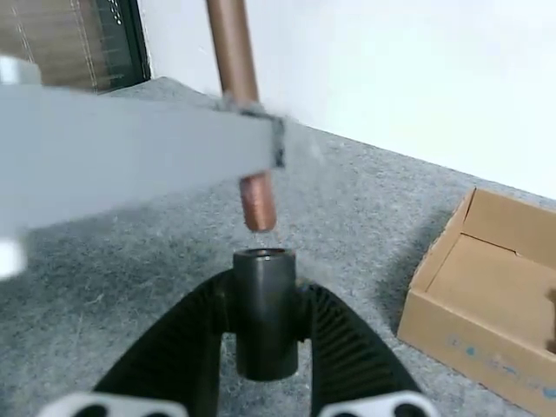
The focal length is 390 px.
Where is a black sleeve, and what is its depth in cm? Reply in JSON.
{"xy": [262, 326], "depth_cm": 10.9}
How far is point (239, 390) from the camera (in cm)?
25.1
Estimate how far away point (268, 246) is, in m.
0.363
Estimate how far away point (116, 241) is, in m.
0.367
